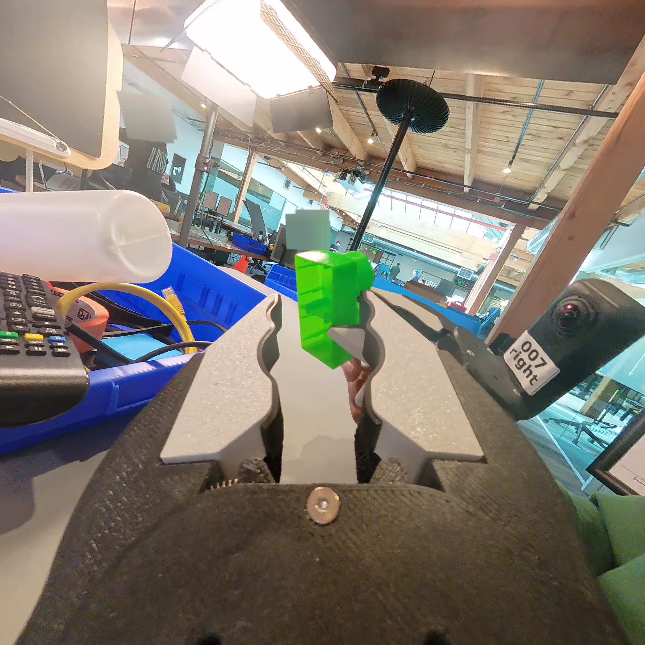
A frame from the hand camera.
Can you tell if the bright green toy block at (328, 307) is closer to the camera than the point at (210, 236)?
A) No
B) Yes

B)

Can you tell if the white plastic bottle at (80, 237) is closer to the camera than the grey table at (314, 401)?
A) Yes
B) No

A)

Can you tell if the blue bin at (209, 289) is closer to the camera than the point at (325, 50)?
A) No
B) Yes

B)

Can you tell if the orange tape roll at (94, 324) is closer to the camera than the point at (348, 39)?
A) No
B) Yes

B)

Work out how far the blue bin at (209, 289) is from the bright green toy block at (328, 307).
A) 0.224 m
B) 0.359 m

A)

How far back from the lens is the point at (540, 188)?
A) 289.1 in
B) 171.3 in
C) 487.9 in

B)

